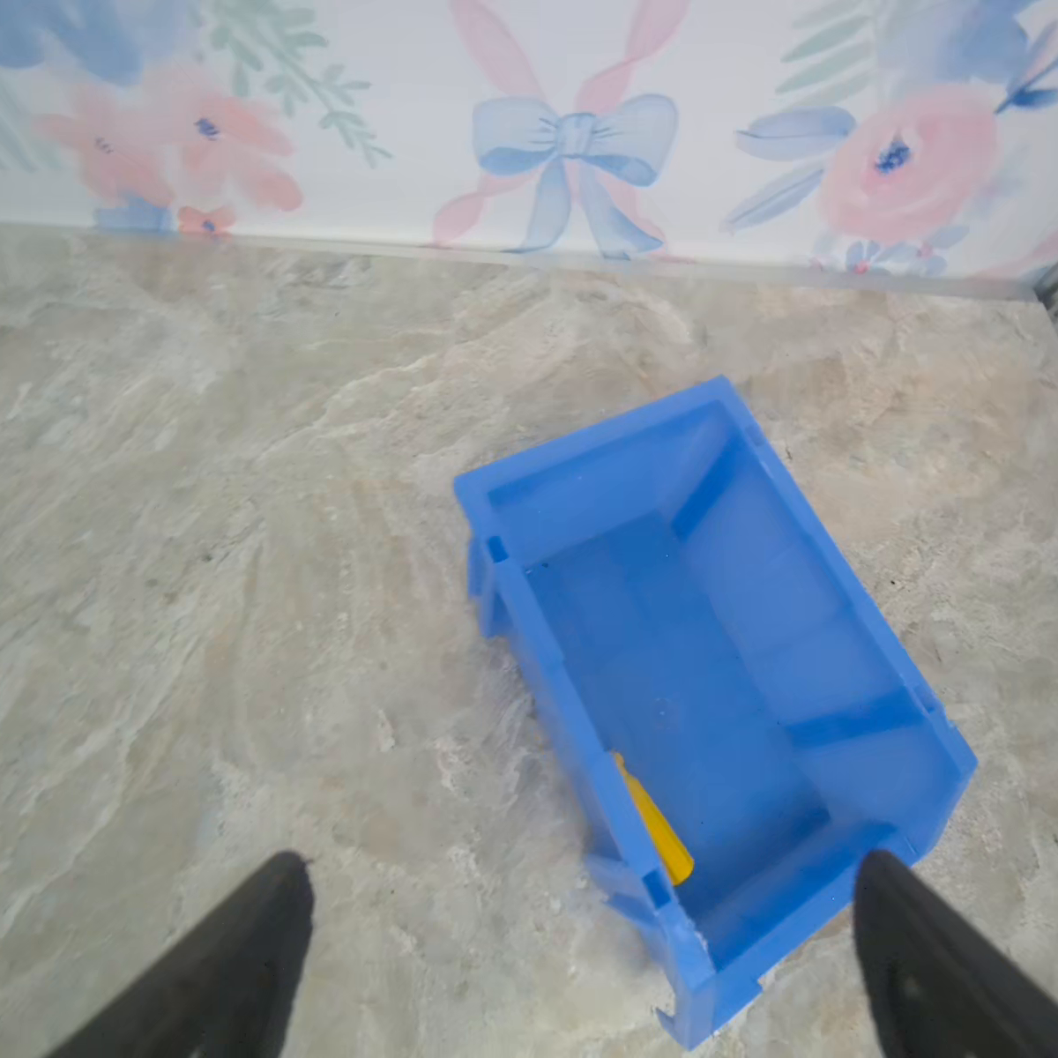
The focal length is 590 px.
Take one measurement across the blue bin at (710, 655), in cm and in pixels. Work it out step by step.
Actual span ~ 24.1 cm
Edge pixels: (596, 425), (831, 917)
Span in pixels = sqrt((831 - 596)**2 + (917 - 425)**2) = 545 px
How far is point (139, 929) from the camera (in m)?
0.271
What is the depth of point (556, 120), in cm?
40.9
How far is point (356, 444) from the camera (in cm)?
38.1
